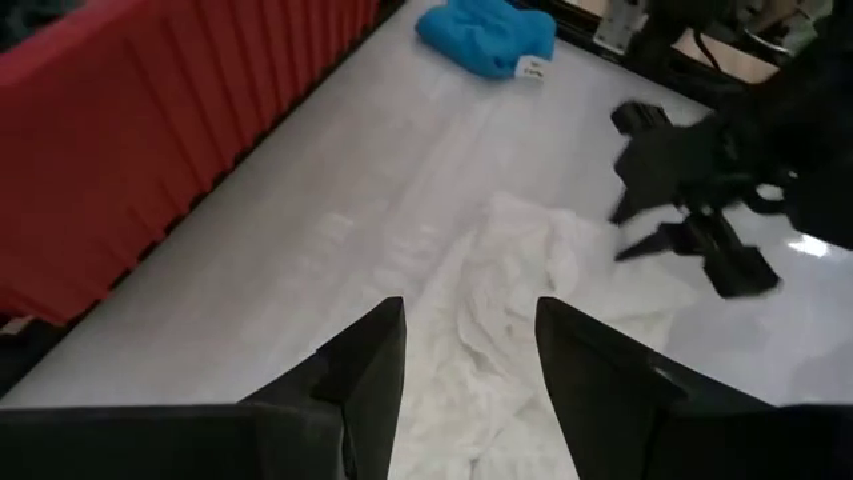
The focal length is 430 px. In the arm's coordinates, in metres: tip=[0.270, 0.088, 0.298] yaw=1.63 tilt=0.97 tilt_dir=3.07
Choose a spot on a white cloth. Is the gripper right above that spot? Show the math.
White cloth: pixel (477, 427)
Where the gripper would land: (382, 472)
Gap right in the image ~ 0.079 m
Gap up in the image ~ 0.035 m
Image right, in the arm's axes = (cos(yaw), sin(yaw)) = (cos(1.63), sin(1.63)) = (-0.059, 0.998)
Image up, in the arm's axes = (-sin(yaw), cos(yaw)) = (-0.998, -0.059)
Move = gap right * image right + gap up * image up = 0.079 * (-0.059, 0.998) + 0.035 * (-0.998, -0.059) = (-0.040, 0.077) m
Target = tip + move = (0.270, 0.088) + (-0.040, 0.077) = (0.230, 0.165) m
Length of the move = sqrt((-0.040)**2 + 0.077**2) = 0.087 m
Lined up (within 0.02 m)? 0.087 >= 0.02, so no
